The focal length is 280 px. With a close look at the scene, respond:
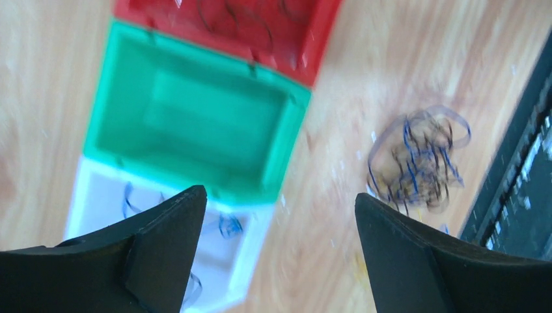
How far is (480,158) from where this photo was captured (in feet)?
1.040

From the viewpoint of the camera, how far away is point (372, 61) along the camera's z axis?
30.3cm

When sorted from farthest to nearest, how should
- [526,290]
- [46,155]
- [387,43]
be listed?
[46,155], [387,43], [526,290]

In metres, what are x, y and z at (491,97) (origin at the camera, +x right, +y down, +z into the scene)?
(0.232, -0.068, 0.306)

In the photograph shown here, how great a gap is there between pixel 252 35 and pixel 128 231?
0.869 feet

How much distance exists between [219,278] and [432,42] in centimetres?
35.0

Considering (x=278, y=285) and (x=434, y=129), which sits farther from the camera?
(x=278, y=285)

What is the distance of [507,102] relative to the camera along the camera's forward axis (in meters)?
0.306

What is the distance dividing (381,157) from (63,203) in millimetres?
383

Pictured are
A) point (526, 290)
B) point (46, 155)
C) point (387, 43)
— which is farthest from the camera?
point (46, 155)

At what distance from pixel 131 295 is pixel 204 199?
2.95 inches

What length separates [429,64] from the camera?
11.89 inches

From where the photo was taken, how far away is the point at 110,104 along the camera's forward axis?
0.247m

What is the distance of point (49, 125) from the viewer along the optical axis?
323 mm

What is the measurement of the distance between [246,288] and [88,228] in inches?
6.80

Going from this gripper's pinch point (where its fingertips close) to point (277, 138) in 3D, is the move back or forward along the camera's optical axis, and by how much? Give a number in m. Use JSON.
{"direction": "forward", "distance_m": 0.123}

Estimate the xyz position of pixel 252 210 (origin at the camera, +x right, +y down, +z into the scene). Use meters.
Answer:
(-0.027, 0.050, 0.275)

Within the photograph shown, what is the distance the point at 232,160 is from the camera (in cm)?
32.1

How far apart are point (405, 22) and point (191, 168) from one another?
0.887 ft

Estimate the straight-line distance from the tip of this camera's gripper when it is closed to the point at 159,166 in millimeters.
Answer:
153

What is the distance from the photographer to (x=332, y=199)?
32.8 centimetres

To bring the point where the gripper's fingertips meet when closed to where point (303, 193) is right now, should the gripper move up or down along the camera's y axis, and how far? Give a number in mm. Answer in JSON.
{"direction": "down", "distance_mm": 22}

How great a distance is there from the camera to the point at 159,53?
263mm

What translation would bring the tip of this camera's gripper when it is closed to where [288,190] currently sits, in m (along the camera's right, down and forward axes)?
(0.009, 0.018, 0.179)

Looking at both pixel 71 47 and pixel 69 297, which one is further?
pixel 71 47

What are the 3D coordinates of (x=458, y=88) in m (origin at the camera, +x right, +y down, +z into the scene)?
(0.195, -0.078, 0.305)

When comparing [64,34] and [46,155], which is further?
[46,155]
